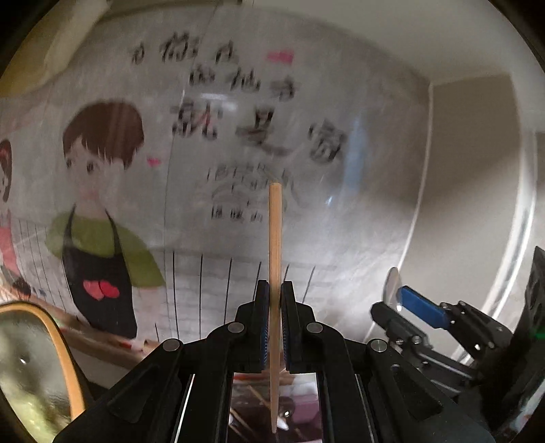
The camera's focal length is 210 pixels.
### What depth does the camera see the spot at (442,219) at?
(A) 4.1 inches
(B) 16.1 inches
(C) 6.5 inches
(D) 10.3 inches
(D) 10.3 inches

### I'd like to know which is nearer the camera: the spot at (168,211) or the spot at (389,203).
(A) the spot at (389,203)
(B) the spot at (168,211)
(B) the spot at (168,211)

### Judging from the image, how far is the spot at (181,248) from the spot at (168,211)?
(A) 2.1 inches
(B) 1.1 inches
(A) 2.1 inches

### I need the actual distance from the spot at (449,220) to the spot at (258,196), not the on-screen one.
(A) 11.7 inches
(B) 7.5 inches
(A) 11.7 inches

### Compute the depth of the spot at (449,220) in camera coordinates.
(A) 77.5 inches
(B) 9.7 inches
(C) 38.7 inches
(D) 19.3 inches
(B) 9.7 inches

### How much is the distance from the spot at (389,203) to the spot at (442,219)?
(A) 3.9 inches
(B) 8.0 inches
(A) 3.9 inches

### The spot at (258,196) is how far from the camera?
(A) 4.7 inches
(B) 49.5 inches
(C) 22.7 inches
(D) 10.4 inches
(D) 10.4 inches

